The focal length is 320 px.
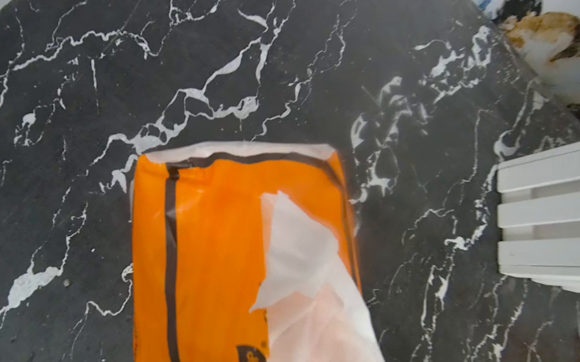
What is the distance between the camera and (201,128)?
0.20m

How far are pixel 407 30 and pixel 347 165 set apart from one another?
0.14m

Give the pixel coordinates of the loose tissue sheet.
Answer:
[300,250]

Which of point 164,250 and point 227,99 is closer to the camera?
point 164,250

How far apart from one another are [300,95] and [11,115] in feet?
0.59

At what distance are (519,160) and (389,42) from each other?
13.9 centimetres

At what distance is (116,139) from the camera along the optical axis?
17.1cm

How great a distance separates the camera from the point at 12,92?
15.1cm

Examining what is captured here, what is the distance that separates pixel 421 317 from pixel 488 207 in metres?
0.11

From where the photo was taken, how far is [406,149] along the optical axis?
0.28 m

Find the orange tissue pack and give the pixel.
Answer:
(210,254)

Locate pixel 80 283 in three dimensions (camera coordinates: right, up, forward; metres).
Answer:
(-0.110, -0.050, 0.145)

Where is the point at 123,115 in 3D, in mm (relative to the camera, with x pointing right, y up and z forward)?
(-99, 37, 176)

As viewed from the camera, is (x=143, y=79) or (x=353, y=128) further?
(x=353, y=128)

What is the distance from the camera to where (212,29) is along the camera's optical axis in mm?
218

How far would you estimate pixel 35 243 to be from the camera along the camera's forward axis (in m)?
0.14

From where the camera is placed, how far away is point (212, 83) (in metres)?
0.21

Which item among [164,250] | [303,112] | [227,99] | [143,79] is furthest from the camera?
[303,112]

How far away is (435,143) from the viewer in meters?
0.29
